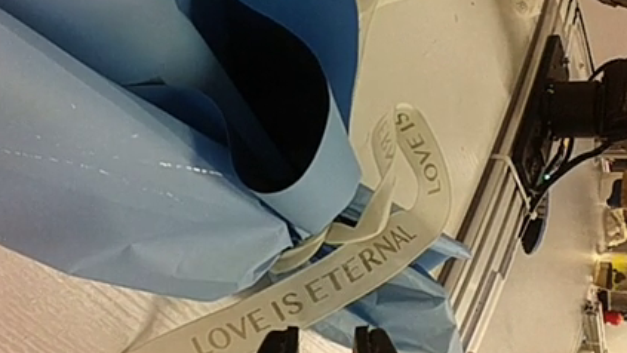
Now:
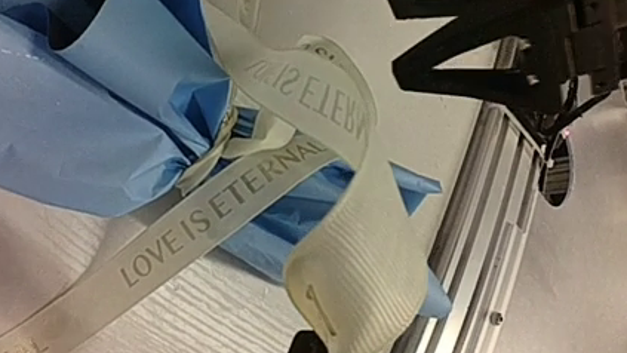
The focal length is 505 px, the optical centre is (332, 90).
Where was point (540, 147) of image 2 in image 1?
[527, 198]
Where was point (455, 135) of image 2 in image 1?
[467, 185]
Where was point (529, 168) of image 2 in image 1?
[516, 218]
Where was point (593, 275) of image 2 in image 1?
[541, 316]
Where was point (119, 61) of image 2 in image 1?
[311, 195]
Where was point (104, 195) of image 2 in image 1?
[212, 286]
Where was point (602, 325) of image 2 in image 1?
out of view
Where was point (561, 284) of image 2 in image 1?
[518, 324]
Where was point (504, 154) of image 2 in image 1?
[501, 207]
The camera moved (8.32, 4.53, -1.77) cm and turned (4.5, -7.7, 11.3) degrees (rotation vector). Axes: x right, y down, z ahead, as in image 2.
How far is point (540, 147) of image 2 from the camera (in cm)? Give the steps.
In image 1: (527, 198)
Lens distortion: too large to triangulate
Depth ≈ 46.6 cm
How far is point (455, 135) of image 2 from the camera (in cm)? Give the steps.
In image 1: (467, 185)
Lens distortion: small
Without the rotation = (467, 185) rotated by (-4.5, 7.7, -11.3) degrees = (567, 195)
Disparity in x = 567 − 455 = 112 px
Pixels from centre = 567 − 332 = 235 px
Depth = (focal length × move right − pixels from centre × move ahead) / disparity = (505 × 8.32 − 235 × (-1.77)) / 112 = (4201.6 − (-415.95)) / 112 = 4617.55 / 112 = 41.2 cm
